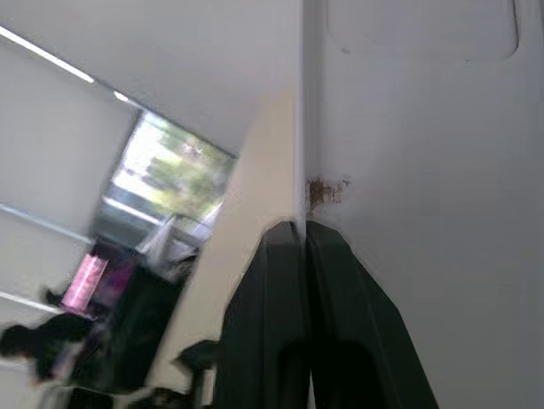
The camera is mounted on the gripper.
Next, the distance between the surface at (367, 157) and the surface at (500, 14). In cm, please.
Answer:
8.3 centimetres
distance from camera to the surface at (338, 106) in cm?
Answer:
11.3 centimetres
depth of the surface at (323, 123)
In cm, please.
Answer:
11.0 centimetres
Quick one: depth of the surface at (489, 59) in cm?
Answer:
12.6 centimetres
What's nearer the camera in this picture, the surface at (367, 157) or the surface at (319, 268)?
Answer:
The surface at (319, 268)
